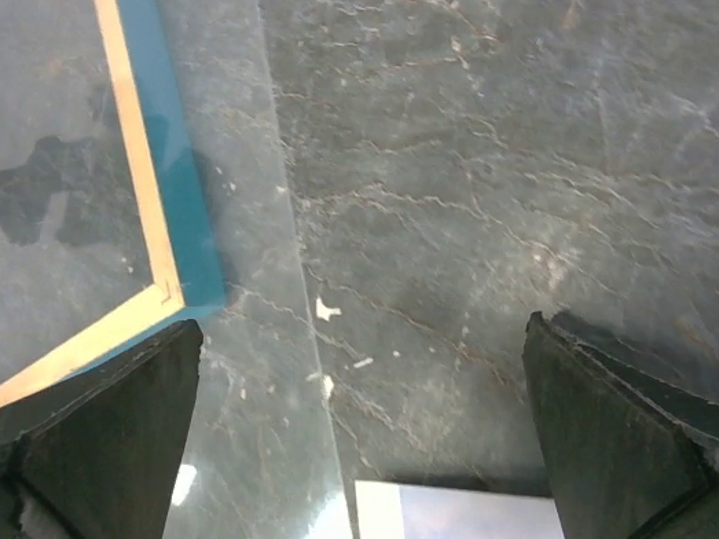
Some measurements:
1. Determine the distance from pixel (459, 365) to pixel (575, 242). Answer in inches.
roughly 1.8 in
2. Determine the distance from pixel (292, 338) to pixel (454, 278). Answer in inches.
roughly 2.6 in
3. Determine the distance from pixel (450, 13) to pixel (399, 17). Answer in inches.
roughly 0.7 in
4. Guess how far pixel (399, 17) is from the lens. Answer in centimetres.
roughly 18.0 cm
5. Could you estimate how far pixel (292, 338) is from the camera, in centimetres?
roughly 20.7 cm
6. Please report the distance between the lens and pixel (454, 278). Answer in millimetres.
roughly 168 mm
